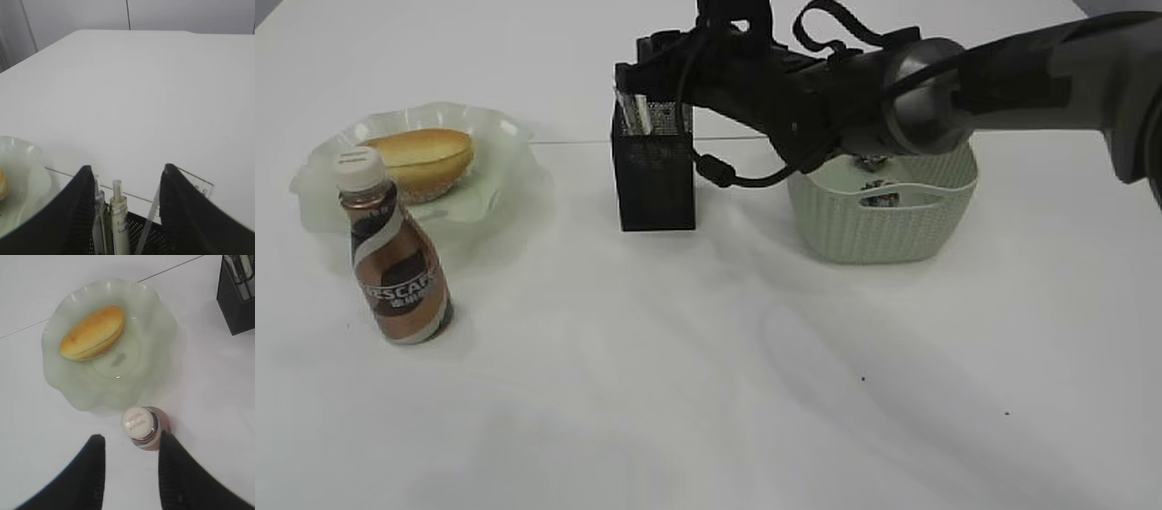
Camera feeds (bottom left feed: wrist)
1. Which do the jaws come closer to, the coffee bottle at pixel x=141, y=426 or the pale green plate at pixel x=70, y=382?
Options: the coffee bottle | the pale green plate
the coffee bottle
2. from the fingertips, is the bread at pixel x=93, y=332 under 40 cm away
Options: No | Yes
Yes
